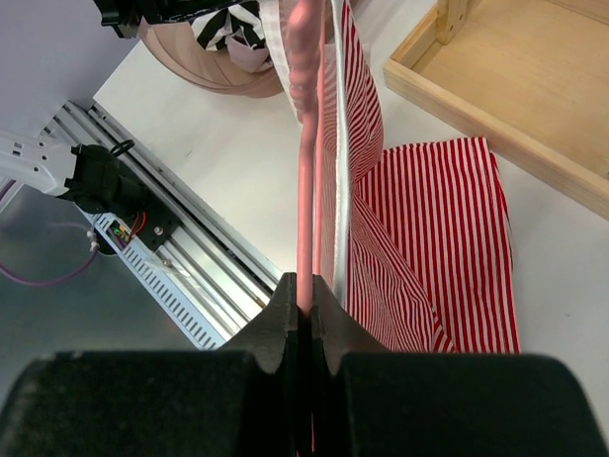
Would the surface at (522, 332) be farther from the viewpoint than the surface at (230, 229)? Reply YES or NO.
NO

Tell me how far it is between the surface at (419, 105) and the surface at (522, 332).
about 330 millimetres

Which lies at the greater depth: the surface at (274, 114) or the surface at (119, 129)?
the surface at (119, 129)

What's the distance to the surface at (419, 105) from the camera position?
about 552 millimetres

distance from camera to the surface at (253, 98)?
about 650 millimetres

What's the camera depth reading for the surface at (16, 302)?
about 703 millimetres

